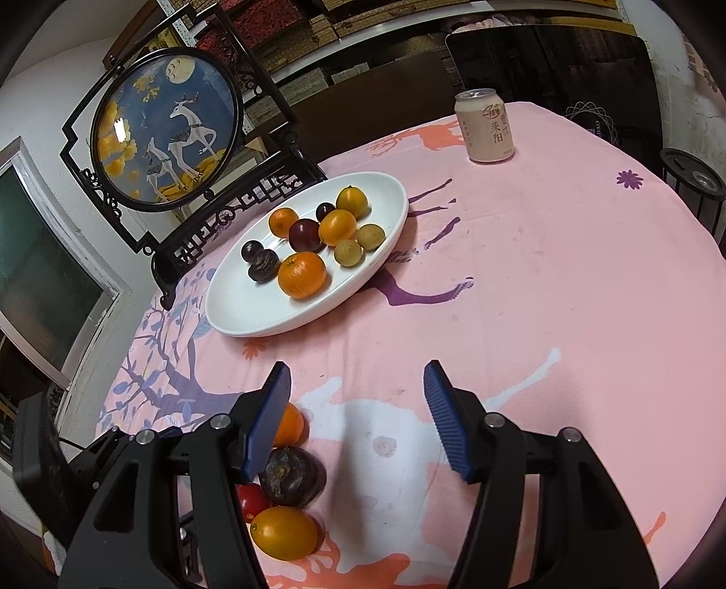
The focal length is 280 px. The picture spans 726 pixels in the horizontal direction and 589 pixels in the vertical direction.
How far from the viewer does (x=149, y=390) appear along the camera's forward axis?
300mm

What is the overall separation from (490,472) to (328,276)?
0.229 meters

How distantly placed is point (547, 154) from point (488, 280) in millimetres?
222

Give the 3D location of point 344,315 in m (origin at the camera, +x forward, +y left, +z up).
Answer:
(0.230, 0.012, -0.016)

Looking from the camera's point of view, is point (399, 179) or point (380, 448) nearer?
point (380, 448)

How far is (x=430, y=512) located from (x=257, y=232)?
15.17 inches

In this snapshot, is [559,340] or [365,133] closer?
[559,340]

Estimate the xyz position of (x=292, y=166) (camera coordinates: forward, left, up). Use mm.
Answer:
(446, 117, 229)

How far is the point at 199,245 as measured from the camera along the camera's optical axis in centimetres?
47.9

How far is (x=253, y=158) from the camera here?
1062mm

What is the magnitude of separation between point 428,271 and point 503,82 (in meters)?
2.207

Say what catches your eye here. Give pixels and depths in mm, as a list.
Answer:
- pink drink can [484, 127]: 257 mm
- black carved stand [167, 131]: 330 mm
- loose fruit [290, 475]: 135 mm
- white oval plate [236, 313]: 289 mm

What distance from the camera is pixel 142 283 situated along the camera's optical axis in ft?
3.570

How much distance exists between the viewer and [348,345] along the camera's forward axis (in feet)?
0.686

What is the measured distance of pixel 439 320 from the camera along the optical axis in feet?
0.617

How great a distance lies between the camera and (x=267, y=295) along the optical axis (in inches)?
11.56

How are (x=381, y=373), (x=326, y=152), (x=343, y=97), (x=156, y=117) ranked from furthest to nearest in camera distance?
(x=326, y=152) > (x=343, y=97) > (x=156, y=117) > (x=381, y=373)

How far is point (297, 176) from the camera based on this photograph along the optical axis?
46.1 cm
